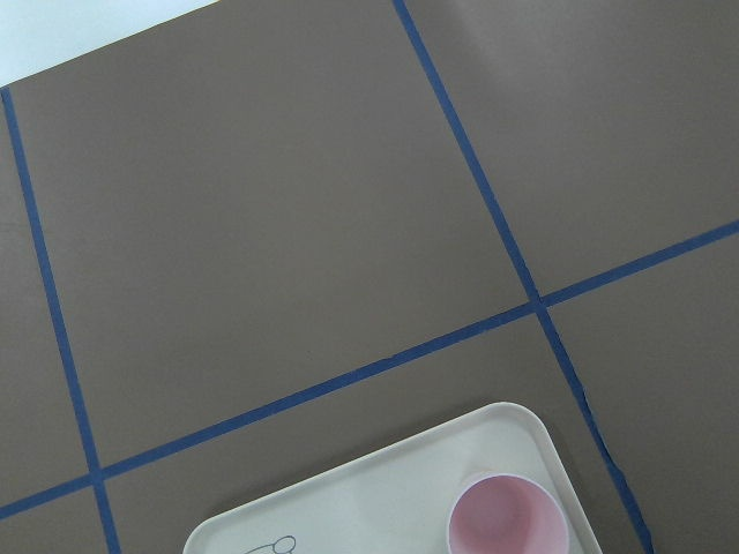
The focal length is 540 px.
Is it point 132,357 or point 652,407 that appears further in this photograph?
point 132,357

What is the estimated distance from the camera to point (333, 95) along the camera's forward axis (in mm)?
510

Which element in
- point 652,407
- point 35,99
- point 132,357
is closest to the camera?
point 652,407

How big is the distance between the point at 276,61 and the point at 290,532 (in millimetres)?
426

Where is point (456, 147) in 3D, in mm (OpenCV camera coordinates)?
(79, -121, 488)

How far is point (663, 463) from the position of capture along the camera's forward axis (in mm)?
419

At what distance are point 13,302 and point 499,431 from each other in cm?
44.8

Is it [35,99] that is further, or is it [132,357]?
[35,99]

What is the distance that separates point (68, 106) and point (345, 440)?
42.2 cm

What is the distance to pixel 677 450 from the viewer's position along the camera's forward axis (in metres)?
0.420

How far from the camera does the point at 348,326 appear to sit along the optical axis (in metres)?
0.463

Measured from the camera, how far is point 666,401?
0.428 metres

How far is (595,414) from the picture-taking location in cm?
43.1

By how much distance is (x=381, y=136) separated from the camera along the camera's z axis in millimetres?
497

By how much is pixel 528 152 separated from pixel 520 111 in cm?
4.1

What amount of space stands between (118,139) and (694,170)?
53.0cm

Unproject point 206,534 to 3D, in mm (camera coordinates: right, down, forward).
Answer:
(-132, 205, 431)

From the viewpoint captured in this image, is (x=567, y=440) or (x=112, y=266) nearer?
(x=567, y=440)

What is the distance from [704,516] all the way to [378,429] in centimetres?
25.8

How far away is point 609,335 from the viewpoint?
0.443 metres

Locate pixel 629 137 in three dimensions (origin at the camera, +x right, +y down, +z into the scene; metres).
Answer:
(0.231, -0.127, 0.476)

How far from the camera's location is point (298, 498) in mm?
434

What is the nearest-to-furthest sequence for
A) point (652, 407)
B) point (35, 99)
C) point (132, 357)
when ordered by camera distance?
point (652, 407) < point (132, 357) < point (35, 99)
